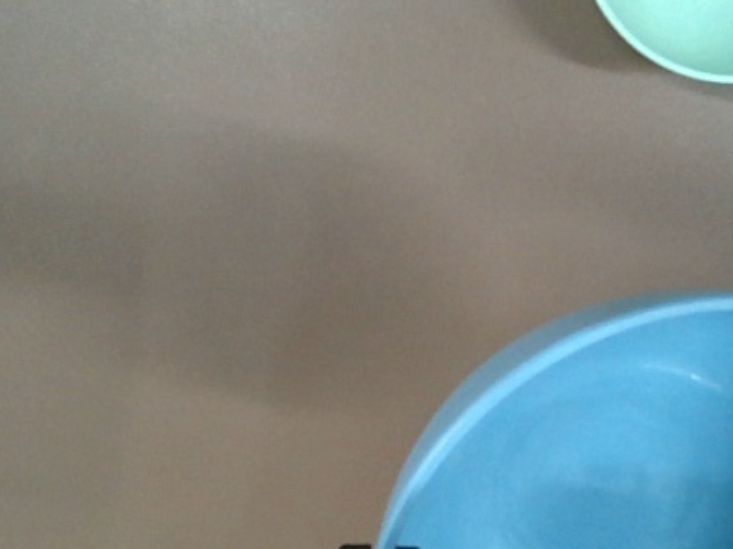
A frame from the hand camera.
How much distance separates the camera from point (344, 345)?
approximately 391 mm

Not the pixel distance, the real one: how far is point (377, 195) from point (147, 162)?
approximately 118 mm

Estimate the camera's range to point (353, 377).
approximately 395 mm

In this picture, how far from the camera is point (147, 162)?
approximately 379 mm

